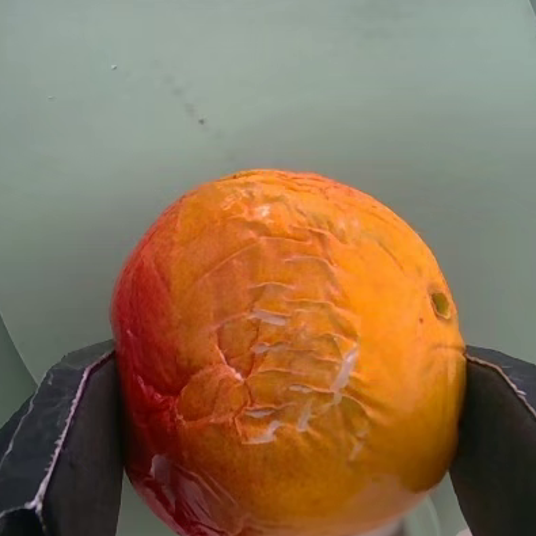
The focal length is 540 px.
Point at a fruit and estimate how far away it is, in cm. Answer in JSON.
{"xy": [285, 322], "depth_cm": 7.3}
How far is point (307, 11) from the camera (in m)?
0.16
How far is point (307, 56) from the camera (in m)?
0.15
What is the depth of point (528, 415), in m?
0.07
